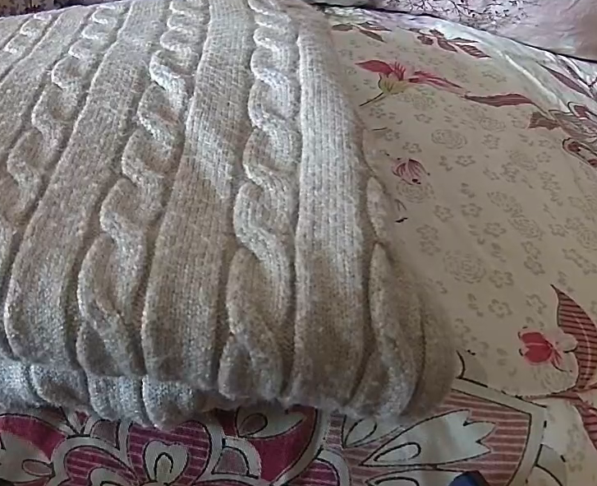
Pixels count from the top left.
Let me know the depth of the spot at pixel x=75, y=341. (in cm)
Answer: about 8.3 cm
Let me know the depth of the spot at pixel x=158, y=205. (in cm)
Answer: about 9.9 cm
Let me know the depth of the spot at pixel x=102, y=63. (in cm)
Answer: about 13.6 cm
